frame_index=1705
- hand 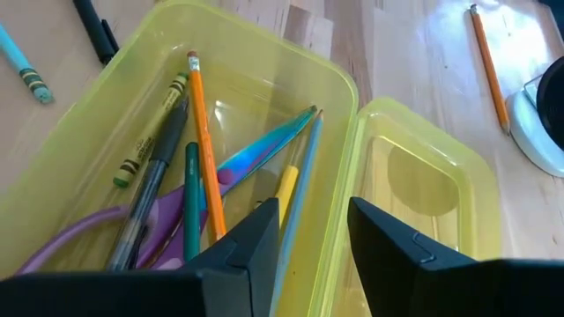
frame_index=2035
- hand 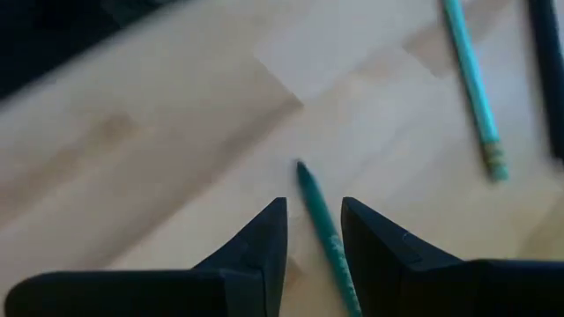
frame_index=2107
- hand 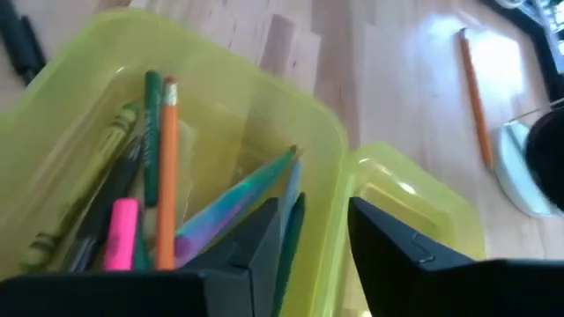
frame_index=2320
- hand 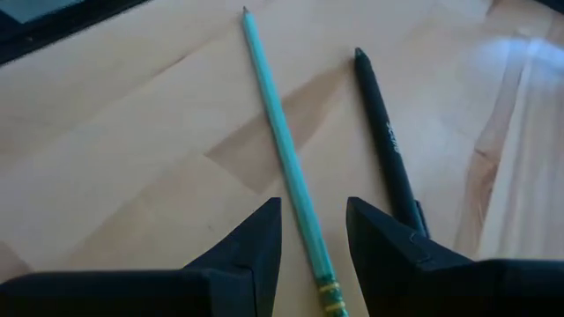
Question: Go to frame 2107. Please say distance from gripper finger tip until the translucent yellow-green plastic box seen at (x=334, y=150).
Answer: Something like 71 millimetres.

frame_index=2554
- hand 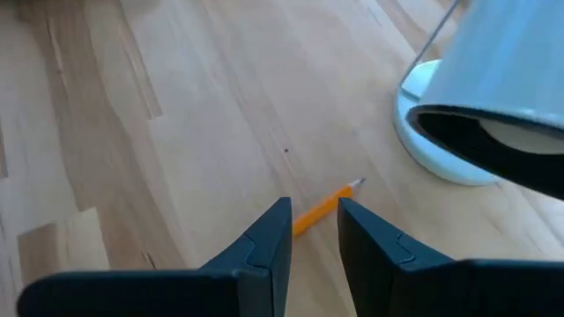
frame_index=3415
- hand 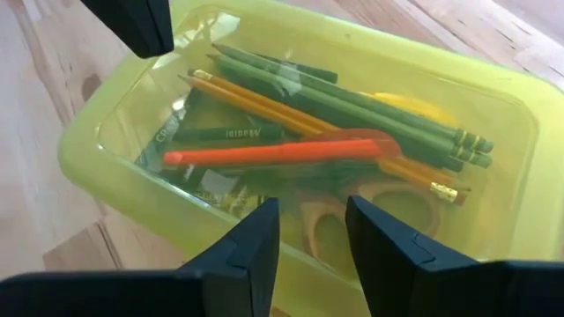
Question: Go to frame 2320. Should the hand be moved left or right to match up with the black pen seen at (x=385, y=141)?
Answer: Right!

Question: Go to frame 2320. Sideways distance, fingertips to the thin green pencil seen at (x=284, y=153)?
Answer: Probably 12 millimetres left.

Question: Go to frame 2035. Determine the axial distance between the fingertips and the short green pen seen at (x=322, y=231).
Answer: 11 millimetres from the fingertips.

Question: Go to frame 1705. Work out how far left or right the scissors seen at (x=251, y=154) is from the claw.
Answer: Close to 34 millimetres left.

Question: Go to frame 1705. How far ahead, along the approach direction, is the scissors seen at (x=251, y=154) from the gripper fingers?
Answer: 77 millimetres from the fingertips.

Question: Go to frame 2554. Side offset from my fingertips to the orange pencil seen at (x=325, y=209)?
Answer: Best guess: 14 millimetres right.

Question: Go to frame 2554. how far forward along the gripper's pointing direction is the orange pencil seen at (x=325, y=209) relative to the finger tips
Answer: 66 millimetres ahead.

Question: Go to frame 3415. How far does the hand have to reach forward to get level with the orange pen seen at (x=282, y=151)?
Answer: 68 millimetres from the fingertips.

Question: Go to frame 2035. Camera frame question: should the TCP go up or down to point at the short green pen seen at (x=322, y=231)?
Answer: Head down to aim at the short green pen seen at (x=322, y=231).

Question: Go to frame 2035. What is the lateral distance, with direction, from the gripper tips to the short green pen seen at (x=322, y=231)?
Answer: About 5 millimetres right.

